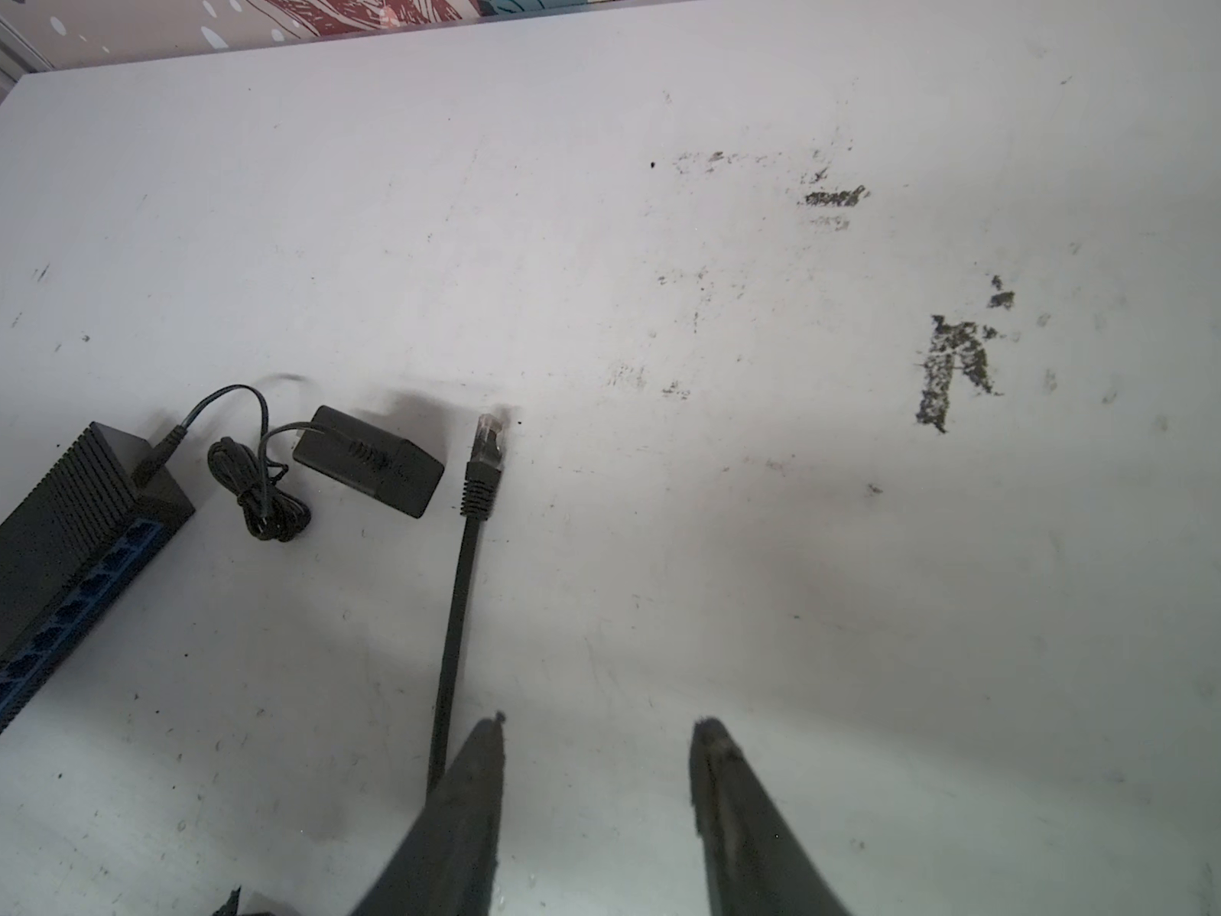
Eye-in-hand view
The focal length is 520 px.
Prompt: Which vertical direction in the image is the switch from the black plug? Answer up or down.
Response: down

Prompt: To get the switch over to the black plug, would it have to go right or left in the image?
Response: right

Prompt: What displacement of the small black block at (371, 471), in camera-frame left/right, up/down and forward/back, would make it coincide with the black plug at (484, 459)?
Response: right: 0.041 meters, up: 0.004 meters and forward: 0.015 meters

